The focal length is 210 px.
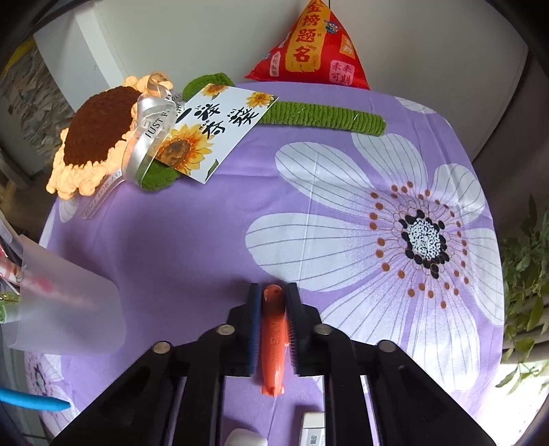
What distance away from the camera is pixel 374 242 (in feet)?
0.449

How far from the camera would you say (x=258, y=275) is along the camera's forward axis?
5.33 inches

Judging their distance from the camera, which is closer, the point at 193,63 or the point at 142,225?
the point at 142,225

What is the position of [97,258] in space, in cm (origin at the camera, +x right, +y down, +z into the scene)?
(-16.8, 2.3, 15.1)

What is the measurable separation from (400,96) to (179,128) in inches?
19.59

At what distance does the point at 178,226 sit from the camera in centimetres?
15.5

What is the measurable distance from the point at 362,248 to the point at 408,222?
4.7 centimetres

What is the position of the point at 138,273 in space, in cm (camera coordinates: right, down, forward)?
(-10.7, 3.1, 14.2)

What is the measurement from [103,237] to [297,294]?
190 millimetres

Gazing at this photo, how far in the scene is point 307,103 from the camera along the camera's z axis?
0.170 m

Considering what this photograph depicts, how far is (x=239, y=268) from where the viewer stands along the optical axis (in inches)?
5.45

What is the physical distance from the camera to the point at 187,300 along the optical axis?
13.2 centimetres

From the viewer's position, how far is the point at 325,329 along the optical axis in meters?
0.079

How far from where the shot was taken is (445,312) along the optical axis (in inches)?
4.29

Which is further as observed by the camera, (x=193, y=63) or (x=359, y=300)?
(x=193, y=63)

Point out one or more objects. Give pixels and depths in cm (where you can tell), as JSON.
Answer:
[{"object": "orange pen", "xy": [273, 338], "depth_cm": 10.8}, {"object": "cup", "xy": [65, 305]}, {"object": "card", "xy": [220, 130], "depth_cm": 15.9}]

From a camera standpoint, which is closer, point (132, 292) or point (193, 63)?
point (132, 292)

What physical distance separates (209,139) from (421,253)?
190 millimetres
